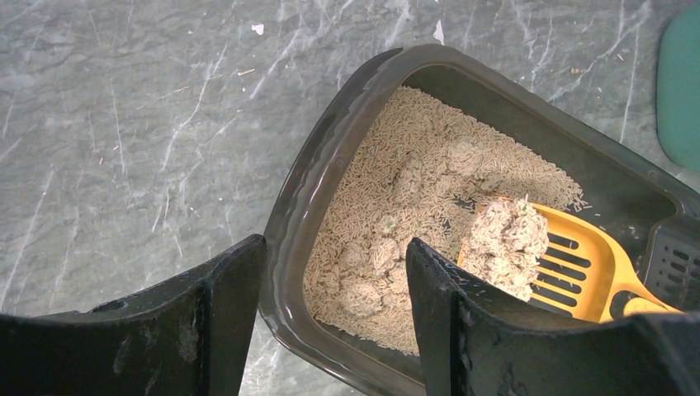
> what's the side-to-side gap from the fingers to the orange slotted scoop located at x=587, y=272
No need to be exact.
Around 18 cm right.
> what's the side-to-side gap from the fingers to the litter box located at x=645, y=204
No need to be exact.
Around 26 cm right.
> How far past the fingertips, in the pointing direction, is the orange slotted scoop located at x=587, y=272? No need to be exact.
Approx. 5 cm.
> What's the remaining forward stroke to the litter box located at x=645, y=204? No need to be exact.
Roughly 11 cm ahead of the tips.
